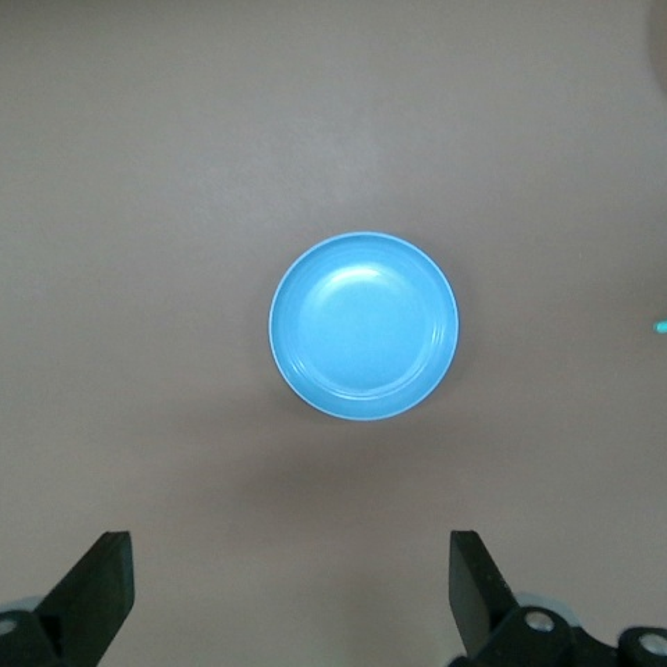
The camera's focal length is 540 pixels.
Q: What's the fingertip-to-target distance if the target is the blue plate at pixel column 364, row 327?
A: ~0.425 m
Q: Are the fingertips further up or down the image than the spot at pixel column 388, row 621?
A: up
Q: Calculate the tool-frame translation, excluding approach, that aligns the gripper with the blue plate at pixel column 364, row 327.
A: 0.050 m right; 0.039 m up
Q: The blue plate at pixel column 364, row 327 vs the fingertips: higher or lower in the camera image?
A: higher
